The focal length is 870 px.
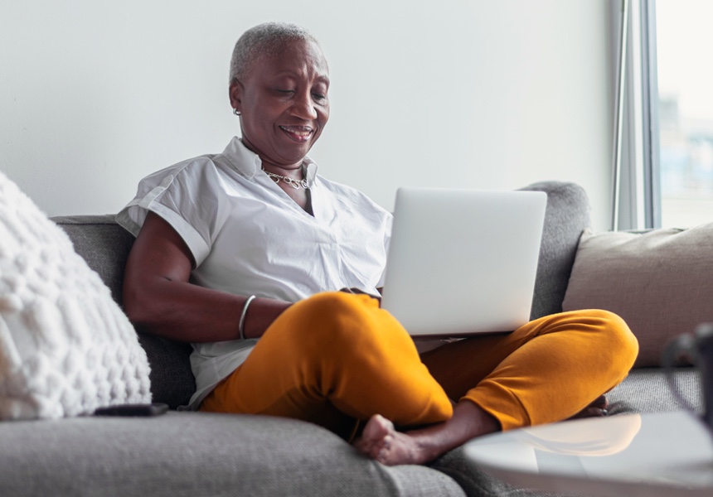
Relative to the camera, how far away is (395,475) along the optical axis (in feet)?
3.98

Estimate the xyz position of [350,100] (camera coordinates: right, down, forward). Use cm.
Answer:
(-2, -44, 257)

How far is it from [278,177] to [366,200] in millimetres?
256

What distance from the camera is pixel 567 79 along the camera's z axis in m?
3.16

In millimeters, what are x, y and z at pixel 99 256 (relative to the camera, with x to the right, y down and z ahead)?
(-495, 15, 1677)

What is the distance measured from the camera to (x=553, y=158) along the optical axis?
123 inches

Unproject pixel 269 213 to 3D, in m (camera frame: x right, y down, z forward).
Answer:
(-0.18, -0.07, 1.83)

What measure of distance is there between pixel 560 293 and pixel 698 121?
1.12 metres

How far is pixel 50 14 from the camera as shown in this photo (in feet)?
6.25

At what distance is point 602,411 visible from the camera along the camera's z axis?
1.62m

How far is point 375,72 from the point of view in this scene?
263 cm

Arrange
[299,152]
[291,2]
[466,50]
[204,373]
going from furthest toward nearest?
[466,50] > [291,2] > [299,152] > [204,373]

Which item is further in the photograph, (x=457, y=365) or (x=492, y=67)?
(x=492, y=67)

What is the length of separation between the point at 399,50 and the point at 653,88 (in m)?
1.09

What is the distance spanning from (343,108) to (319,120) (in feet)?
1.63

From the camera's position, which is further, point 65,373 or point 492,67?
point 492,67

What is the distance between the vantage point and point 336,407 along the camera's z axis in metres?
1.42

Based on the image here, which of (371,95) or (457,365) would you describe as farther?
(371,95)

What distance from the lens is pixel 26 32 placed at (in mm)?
1861

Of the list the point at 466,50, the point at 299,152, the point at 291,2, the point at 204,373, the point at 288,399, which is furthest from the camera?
the point at 466,50

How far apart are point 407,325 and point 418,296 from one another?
53 mm

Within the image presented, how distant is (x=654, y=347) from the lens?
206 centimetres

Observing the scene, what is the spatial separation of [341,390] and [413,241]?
28 centimetres
